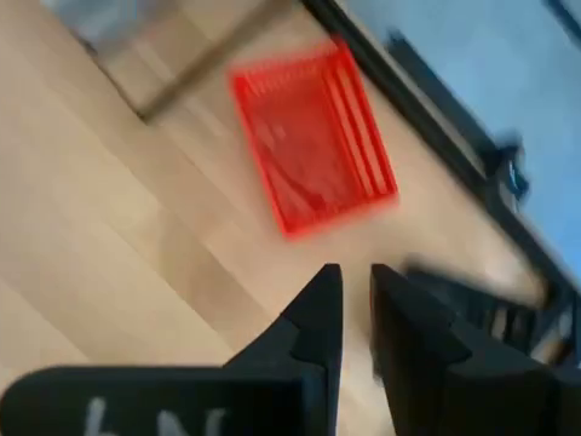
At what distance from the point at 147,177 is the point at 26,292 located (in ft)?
0.477

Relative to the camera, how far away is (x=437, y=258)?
420mm

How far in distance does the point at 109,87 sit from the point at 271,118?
15.6 cm

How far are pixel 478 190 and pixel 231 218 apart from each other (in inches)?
10.77

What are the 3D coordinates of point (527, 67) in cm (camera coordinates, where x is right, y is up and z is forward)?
(27.9, 17.8, 44.5)

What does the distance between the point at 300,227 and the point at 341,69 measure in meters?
0.157

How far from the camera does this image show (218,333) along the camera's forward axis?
1.242 ft

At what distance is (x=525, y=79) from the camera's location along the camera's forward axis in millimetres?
443

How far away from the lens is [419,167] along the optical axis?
423mm

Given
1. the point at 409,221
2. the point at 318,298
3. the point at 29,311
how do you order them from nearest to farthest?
1. the point at 318,298
2. the point at 29,311
3. the point at 409,221

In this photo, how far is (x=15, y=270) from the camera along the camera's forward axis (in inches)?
13.95

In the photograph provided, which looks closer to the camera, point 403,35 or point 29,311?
point 29,311

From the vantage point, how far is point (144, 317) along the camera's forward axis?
36.9 cm

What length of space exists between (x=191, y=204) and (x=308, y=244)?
12.1cm

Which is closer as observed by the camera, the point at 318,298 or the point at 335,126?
the point at 318,298

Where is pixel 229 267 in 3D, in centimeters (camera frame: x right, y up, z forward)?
(-5.9, -4.8, 38.5)

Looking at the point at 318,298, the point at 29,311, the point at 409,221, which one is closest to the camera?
the point at 318,298

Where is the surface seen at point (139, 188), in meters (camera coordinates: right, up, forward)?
(-0.142, 0.028, 0.376)

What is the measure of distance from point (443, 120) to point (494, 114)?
6.7cm

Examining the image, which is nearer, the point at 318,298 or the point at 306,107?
the point at 318,298

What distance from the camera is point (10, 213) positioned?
35.6cm

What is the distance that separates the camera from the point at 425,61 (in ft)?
1.383

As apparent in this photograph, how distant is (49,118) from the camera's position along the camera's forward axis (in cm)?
36.5
